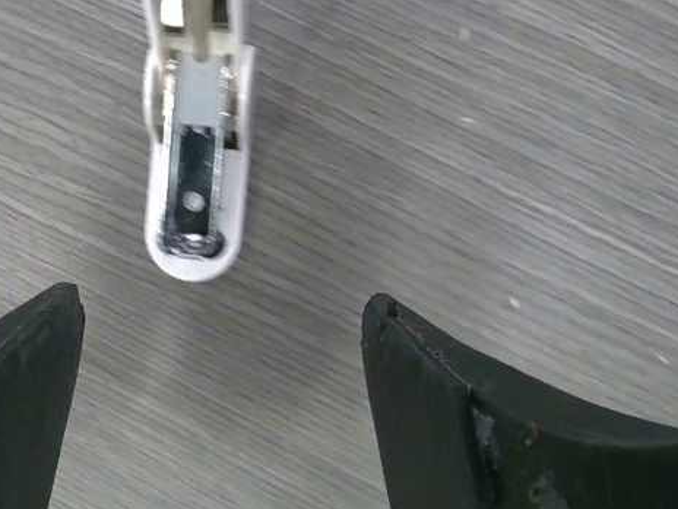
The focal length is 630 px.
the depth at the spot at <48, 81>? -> Somewhere near 177 mm.
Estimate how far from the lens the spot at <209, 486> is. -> Looks like 190 mm.
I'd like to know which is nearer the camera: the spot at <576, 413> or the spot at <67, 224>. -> The spot at <576, 413> is the nearer one.
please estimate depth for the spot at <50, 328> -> It's 119 mm away.
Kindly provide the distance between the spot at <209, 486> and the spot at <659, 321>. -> I get 140 mm.
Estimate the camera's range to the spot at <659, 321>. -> Looks like 198 mm.
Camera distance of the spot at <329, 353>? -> Around 190 mm.
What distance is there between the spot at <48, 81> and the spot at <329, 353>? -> I'd say 117 mm.
